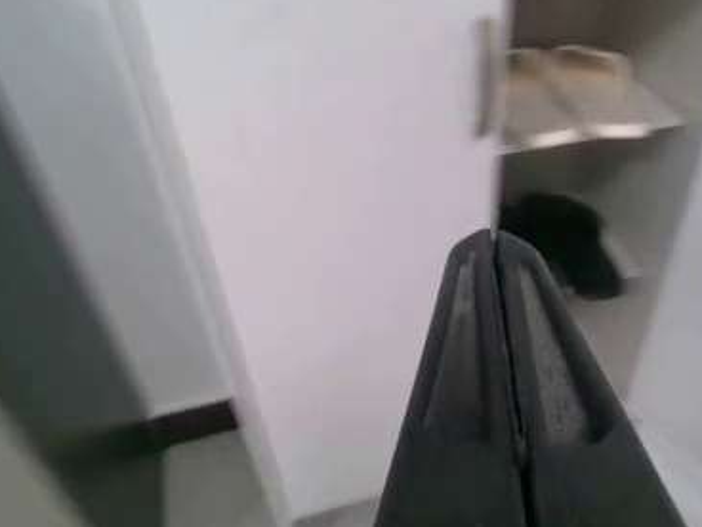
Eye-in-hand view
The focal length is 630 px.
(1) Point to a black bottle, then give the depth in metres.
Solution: This photo doesn't show any black bottle.
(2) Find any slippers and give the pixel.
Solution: [578, 90]
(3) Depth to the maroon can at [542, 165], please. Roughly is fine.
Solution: I can't find the maroon can in this picture.
